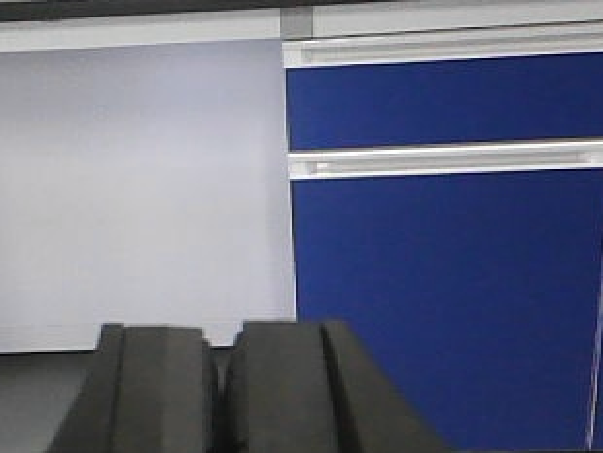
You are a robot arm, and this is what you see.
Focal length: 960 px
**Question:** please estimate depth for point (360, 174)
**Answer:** 120 cm

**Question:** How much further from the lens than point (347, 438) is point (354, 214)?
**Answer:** 113 cm

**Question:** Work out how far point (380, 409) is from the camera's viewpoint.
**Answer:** 10 cm

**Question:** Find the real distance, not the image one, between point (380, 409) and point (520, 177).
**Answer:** 114 cm

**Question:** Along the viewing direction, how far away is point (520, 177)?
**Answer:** 120 cm

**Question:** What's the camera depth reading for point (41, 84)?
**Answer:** 151 cm

